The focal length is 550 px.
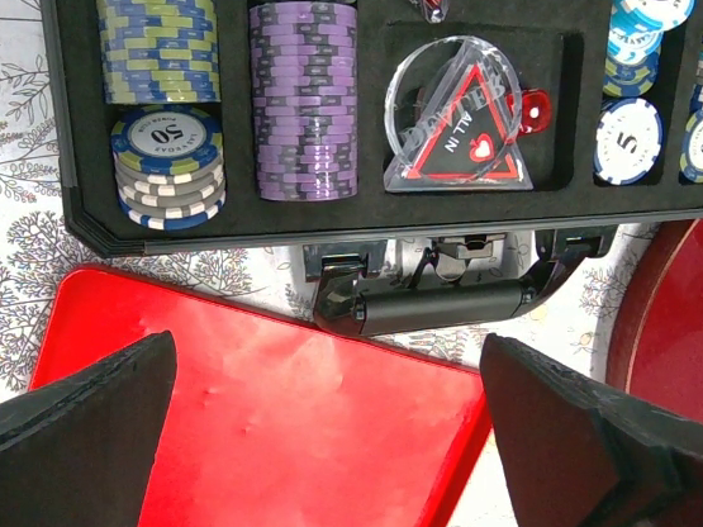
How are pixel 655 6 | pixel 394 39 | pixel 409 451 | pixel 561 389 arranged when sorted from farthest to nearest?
pixel 409 451, pixel 655 6, pixel 394 39, pixel 561 389

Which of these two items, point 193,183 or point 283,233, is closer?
point 193,183

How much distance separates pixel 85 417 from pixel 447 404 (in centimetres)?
25.9

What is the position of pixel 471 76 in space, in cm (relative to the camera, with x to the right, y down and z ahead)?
(4.8, -7.5, 22.3)

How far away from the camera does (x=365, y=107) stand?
214mm

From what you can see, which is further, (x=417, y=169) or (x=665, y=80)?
(x=665, y=80)

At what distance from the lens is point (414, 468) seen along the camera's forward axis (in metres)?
0.33

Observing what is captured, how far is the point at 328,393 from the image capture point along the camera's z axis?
11.73 inches

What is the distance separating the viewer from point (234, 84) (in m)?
0.20

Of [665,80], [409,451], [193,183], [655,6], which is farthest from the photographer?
[409,451]

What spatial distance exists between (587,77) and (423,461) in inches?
8.96

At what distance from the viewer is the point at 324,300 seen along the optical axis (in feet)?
0.84

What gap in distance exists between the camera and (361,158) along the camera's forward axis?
0.22 metres

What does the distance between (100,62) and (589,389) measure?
181mm

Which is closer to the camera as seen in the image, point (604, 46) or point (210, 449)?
point (604, 46)

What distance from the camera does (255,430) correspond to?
29.0cm

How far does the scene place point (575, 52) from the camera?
24.2cm

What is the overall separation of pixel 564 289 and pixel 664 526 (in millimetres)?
277

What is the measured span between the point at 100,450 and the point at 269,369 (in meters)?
0.18

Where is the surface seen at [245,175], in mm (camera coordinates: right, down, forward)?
(-41, -34, 208)

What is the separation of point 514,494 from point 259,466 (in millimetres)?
201

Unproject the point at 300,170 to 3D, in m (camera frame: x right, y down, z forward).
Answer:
(-0.019, -0.034, 0.199)

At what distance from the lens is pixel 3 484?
71mm
